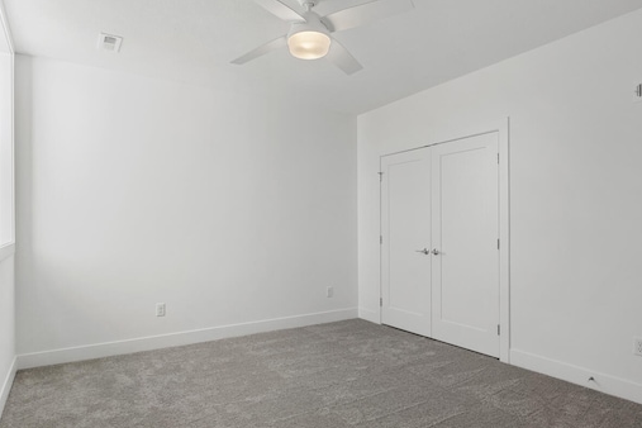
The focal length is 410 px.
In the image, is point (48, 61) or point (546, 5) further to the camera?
point (48, 61)

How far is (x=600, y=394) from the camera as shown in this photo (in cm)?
299

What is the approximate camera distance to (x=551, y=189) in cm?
343

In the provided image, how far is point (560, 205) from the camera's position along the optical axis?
336 centimetres

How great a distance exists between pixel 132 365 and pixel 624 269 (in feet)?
12.9

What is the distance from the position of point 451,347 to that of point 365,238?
177 cm

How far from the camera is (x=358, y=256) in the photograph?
5.47m

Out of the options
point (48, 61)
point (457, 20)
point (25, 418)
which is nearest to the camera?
point (25, 418)

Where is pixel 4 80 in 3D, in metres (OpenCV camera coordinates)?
(-2.46, -1.03, 3.16)

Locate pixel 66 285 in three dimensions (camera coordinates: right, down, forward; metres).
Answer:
(-2.28, 0.64, 3.61)

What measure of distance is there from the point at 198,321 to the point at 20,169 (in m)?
2.13

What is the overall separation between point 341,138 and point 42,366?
157 inches

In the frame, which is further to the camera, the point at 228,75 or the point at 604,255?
the point at 228,75

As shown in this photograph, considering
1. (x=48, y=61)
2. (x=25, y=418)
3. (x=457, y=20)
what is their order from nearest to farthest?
(x=25, y=418) < (x=457, y=20) < (x=48, y=61)

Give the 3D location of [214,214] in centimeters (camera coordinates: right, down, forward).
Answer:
(-115, 1, 440)

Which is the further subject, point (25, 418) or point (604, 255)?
point (604, 255)

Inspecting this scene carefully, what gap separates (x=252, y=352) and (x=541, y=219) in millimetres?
2812

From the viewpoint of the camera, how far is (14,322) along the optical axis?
3.35 m

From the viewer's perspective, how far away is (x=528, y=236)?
3.57 metres

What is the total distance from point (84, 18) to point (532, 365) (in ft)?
14.3

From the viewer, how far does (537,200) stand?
352 cm

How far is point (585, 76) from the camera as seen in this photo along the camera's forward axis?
10.6ft

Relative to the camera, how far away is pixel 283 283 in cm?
484
